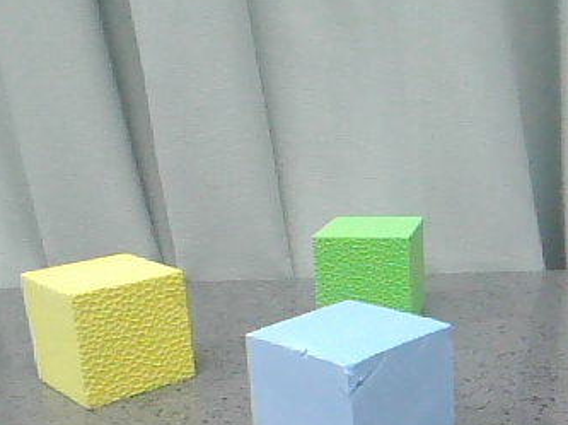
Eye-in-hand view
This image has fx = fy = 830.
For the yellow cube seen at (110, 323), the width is 8.2 cm.
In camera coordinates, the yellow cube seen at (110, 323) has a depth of 41.4 cm.
